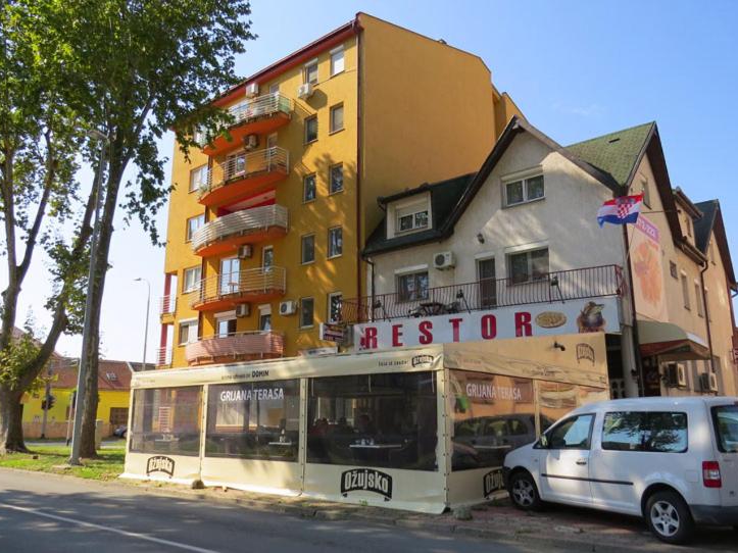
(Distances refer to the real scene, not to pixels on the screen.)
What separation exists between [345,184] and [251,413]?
14.6 m

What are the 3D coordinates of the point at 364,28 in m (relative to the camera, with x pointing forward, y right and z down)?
(27.48, -0.19, -11.01)

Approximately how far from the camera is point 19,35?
2226cm

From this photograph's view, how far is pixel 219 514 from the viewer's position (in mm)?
11229

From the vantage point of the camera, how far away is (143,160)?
77.7 ft

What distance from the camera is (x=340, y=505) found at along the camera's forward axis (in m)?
11.7

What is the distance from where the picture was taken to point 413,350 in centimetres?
1152

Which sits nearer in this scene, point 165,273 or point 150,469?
point 150,469

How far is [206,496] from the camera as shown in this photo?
1346 cm

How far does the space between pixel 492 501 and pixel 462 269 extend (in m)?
11.9

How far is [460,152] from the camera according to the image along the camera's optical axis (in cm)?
3085

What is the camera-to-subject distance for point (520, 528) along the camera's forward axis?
30.6ft

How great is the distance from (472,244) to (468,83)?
13419 mm

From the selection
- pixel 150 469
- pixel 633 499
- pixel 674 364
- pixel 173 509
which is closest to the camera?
pixel 633 499

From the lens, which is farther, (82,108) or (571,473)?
(82,108)

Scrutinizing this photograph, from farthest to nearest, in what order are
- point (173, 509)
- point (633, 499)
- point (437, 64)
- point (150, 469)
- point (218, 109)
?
point (437, 64)
point (218, 109)
point (150, 469)
point (173, 509)
point (633, 499)

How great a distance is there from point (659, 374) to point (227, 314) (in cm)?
1970

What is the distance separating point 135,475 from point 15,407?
38.7 feet

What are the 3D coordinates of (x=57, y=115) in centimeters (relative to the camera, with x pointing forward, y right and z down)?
(2569, -1299, -671)

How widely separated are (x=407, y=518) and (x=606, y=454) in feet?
11.0

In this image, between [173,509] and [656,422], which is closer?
[656,422]

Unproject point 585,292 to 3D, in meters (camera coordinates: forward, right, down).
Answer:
(18.94, 6.57, 0.48)

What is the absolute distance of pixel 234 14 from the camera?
2472 cm
